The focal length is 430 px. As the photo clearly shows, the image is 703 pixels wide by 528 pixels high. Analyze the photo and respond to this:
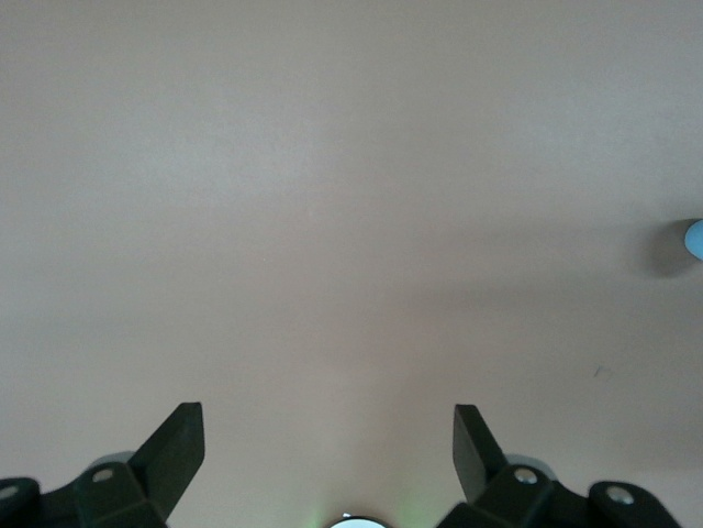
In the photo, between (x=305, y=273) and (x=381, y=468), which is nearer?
(x=305, y=273)

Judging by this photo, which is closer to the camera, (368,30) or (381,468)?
(368,30)

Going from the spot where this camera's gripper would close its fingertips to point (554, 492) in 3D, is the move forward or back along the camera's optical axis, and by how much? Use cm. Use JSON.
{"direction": "back", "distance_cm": 6.1}

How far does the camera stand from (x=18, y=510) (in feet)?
0.323

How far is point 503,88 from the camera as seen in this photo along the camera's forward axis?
1.890 feet

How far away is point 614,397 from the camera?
2.137ft

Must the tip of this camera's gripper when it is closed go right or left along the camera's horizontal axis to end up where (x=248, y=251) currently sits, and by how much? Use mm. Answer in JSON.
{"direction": "left", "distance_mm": 148}

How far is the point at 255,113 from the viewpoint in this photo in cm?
59.6

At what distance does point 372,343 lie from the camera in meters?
0.652

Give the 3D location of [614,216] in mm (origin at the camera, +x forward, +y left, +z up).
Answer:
(601, -369, 75)

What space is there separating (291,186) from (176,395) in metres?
0.384

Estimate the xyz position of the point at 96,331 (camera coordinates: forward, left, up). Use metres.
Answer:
(0.668, 0.409, -0.099)

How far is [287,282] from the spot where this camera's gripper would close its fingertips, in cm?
48.6

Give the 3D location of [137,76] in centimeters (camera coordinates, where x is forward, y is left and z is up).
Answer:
(59.4, 30.6, 27.0)

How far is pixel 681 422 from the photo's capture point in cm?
65.4

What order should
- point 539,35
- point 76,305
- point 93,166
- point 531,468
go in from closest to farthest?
point 531,468 < point 539,35 < point 93,166 < point 76,305

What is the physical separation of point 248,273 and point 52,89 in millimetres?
380

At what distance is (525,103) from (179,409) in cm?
59.1

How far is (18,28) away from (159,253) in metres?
0.359

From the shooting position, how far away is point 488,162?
0.595m

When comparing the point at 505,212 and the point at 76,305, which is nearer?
the point at 505,212

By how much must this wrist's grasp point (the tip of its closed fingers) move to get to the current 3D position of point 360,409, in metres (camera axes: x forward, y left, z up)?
(0.509, -0.020, -0.161)

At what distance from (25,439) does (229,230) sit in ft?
1.667

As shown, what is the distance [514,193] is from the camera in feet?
1.973

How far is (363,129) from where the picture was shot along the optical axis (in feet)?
1.949

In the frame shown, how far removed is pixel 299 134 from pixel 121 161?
26.5 centimetres

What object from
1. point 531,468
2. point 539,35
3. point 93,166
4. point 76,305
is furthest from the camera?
point 76,305
